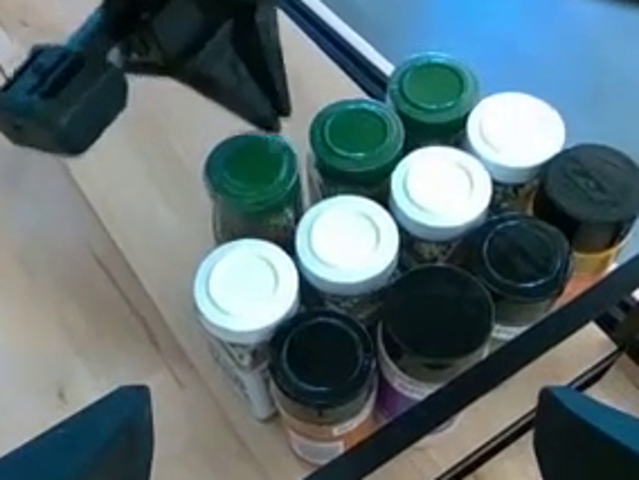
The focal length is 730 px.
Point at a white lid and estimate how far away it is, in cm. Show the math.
Position in the image: (347, 235)
Opposite edges: (295, 245), (397, 245)
Apparent size = 397 - 295 = 102 px
True size ~ 4.4 cm
Depth = focal length * true size / apparent size = 730 * 4.4 / 102 = 31.5 cm
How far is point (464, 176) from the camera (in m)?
0.327
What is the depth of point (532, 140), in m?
0.333
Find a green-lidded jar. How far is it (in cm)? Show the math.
Position in the image: (253, 167)
Opposite edges: (210, 192), (300, 192)
Apparent size = 300 - 210 = 90 px
True size ~ 4.1 cm
Depth = focal length * true size / apparent size = 730 * 4.1 / 90 = 33.3 cm
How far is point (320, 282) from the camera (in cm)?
31.3
